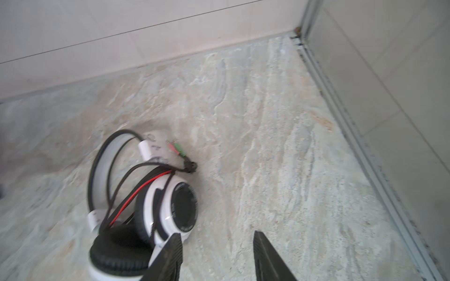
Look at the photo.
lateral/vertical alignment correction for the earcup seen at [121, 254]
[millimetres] left: 115 mm; down: 103 mm
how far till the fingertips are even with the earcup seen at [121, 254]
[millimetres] 59 mm
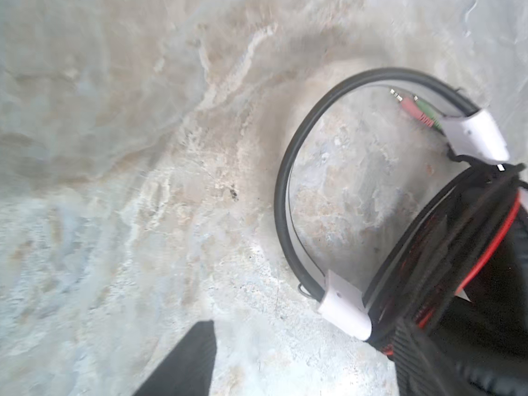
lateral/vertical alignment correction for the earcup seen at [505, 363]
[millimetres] right: 113 mm; down: 86 mm
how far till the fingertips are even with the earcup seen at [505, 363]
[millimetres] 44 mm
